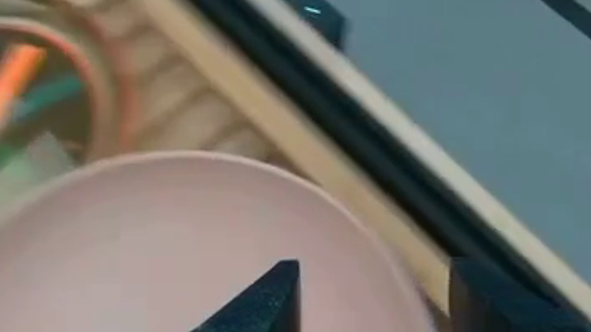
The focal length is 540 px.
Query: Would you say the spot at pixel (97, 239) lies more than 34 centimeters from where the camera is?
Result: No.
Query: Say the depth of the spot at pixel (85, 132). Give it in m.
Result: 0.284 meters.
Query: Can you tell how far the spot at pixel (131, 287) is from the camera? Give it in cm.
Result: 23.4 centimeters.
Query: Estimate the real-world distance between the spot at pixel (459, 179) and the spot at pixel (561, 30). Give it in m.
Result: 1.240 meters.
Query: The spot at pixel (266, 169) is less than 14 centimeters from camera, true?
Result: No.
